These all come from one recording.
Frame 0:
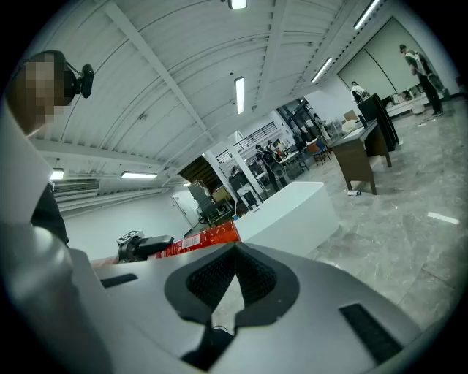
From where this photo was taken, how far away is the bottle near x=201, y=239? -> 0.188 m
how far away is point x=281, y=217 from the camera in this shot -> 0.916 m
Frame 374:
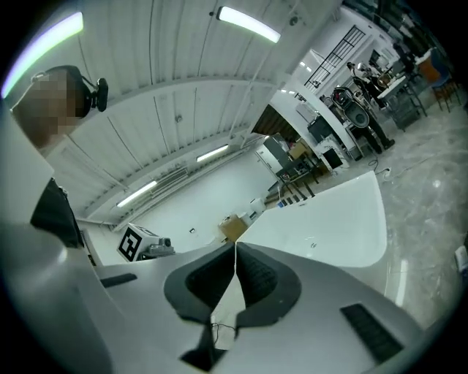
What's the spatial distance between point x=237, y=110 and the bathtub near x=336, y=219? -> 3.161 m
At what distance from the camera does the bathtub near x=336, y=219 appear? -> 0.514 m
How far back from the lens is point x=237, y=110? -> 2.629 m
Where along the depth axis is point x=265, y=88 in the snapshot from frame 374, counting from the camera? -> 2.322 m
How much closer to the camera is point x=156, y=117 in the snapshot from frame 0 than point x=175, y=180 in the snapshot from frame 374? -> 1.582 m
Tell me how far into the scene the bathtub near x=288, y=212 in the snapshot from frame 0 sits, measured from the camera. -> 0.916 m
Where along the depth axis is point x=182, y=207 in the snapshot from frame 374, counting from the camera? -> 3.565 m
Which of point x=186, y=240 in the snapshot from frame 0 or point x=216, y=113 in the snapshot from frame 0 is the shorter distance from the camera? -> point x=186, y=240 in the snapshot from frame 0
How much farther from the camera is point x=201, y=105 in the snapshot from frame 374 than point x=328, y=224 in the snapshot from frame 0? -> 0.905 m
